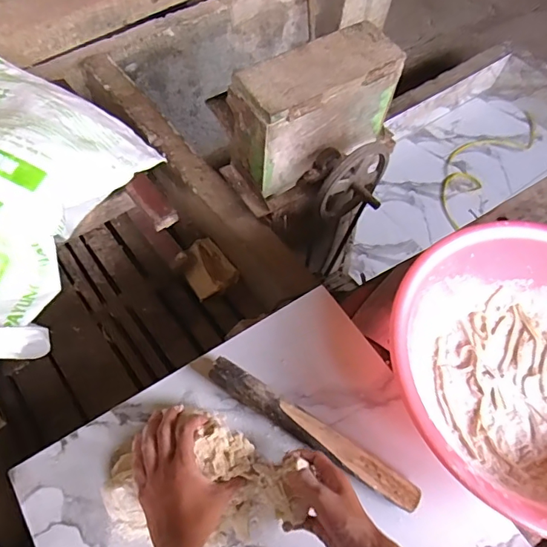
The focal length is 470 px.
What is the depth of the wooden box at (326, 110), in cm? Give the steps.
Opposite edges: (231, 142), (401, 73)
Actual span ≈ 38.8 cm
Span in pixels = √((401 − 231)² + (142 − 73)²) = 183 px
Distance from the camera = focal length × actual span ÷ span in pixels = 470 × 38.8 ÷ 183 = 99.7 cm
